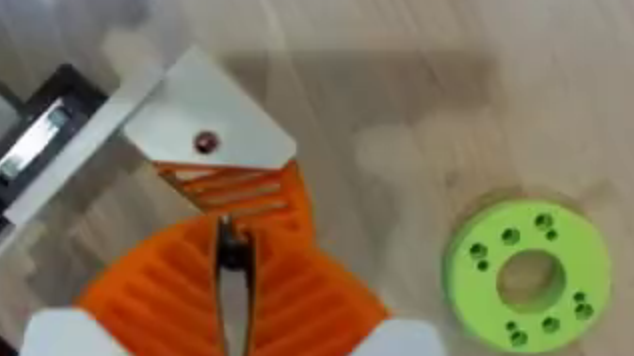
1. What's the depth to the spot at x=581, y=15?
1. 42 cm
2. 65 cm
1.
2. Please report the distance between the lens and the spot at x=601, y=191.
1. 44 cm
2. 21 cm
1.
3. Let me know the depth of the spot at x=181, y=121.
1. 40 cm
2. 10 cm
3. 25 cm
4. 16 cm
3.
